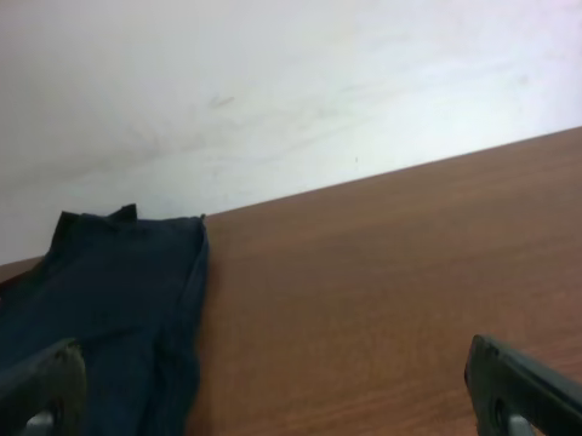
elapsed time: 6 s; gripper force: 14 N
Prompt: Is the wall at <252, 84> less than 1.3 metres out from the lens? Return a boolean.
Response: true

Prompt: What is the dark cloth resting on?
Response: The dark cloth is resting on a brown wooden surface.

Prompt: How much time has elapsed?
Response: 6 seconds have elapsed.

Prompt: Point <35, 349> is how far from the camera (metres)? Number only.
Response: 0.333

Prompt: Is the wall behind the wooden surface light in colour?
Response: Yes, the wall is a pale, whitish colour.

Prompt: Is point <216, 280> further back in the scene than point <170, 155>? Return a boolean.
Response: false

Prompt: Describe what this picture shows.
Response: A dark blue cloth lies at the left of a brown wooden surface in front of a pale wall, with the dark tips of a gripper at the bottom corners.

